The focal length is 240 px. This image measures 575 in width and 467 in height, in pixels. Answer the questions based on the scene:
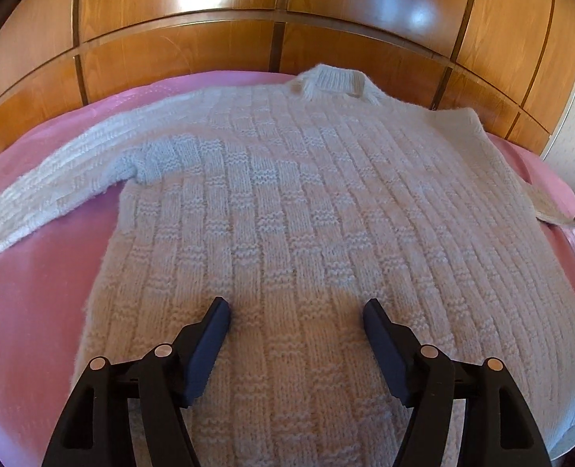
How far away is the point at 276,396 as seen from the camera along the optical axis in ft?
0.282

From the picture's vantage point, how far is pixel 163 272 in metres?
0.117

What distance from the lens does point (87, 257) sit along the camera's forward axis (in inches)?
4.45

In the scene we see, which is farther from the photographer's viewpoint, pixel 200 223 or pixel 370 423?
pixel 200 223

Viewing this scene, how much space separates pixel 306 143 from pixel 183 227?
0.122 metres

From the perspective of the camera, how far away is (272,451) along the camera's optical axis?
69 millimetres

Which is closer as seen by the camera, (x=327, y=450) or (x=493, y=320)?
(x=327, y=450)

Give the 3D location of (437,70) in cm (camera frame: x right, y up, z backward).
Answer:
(34.3, 38.5, -39.2)

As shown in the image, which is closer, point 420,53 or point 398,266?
point 398,266

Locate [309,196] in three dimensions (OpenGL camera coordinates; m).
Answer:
(0.014, 0.024, -0.156)

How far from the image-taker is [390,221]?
0.481ft

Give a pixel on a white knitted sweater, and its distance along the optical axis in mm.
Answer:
[297,200], 154 mm

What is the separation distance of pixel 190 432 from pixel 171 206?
0.129 m

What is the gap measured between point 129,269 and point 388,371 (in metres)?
0.136

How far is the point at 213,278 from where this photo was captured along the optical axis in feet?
0.388

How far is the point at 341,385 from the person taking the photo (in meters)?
0.090

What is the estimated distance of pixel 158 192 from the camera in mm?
152

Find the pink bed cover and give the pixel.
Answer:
(39, 295)

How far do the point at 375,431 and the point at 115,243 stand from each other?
171 mm
